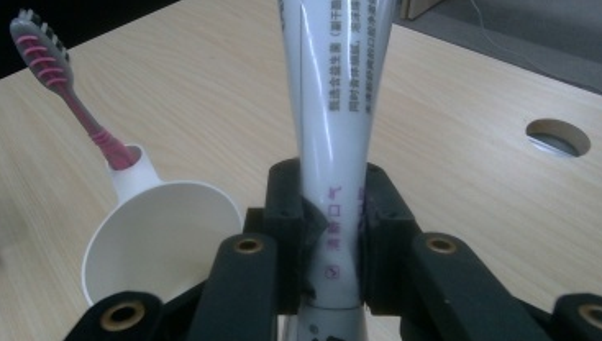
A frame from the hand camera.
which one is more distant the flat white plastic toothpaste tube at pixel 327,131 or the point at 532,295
point at 532,295
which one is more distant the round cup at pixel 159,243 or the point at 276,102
point at 276,102
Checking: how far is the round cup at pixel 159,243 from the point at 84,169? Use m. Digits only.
0.183
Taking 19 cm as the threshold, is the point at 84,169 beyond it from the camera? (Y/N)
Y
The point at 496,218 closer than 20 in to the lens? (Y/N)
Y
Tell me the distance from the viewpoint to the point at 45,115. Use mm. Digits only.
385
